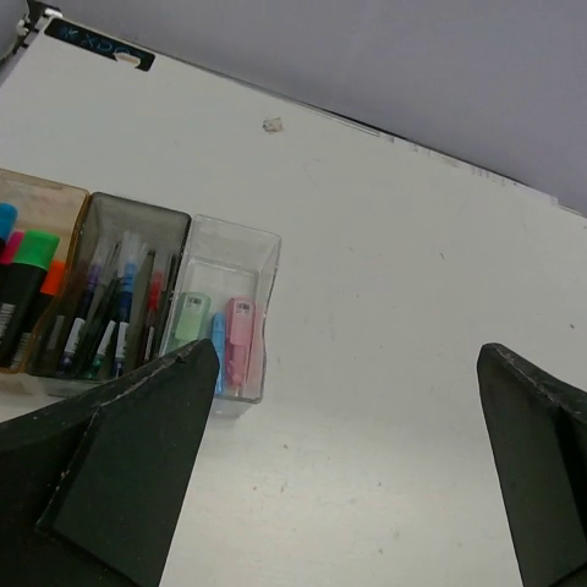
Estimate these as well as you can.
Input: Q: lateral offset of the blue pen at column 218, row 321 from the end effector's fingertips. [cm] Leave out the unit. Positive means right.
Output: -12.6
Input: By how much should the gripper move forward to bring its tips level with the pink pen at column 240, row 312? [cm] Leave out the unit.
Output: 19.1
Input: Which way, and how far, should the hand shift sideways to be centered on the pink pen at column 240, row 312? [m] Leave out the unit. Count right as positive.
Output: -0.110
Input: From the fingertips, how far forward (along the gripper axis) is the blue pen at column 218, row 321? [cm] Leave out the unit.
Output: 17.6
